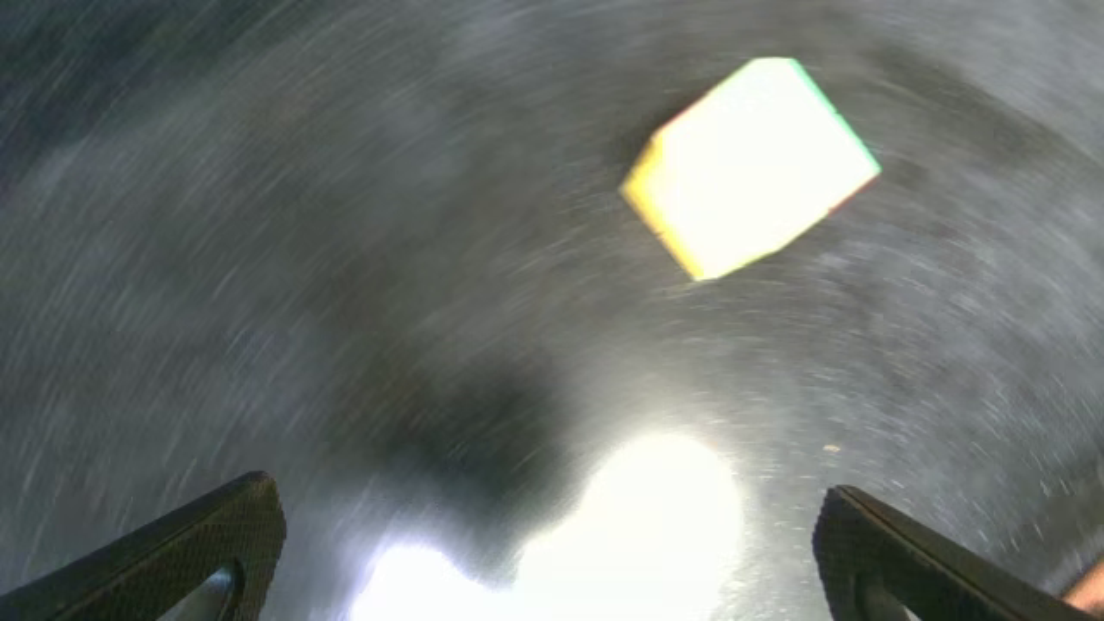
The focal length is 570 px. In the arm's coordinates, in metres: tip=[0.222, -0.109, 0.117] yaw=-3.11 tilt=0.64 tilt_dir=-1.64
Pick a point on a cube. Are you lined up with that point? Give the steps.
Cube: at (751, 166)
Going straight down, the gripper lands at: (529, 438)
Gap right in the image ≈ 0.071 m
Gap up in the image ≈ 0.095 m
Image right, in the arm's axes = (cos(yaw), sin(yaw)) = (cos(-3.11), sin(-3.11)) = (-1.000, -0.032)
Image up, in the arm's axes = (-sin(yaw), cos(yaw)) = (0.032, -1.000)
Move = gap right × image right + gap up × image up = 0.071 × (-1.000, -0.032) + 0.095 × (0.032, -1.000) = (-0.068, -0.097) m
New position = tip + move = (0.222, -0.109) + (-0.068, -0.097) = (0.154, -0.206) m
Distance to move = √((-0.068)² + (-0.097)²) = 0.118 m
Lined up (within 0.02 m)? 0.118 ≥ 0.02, so no
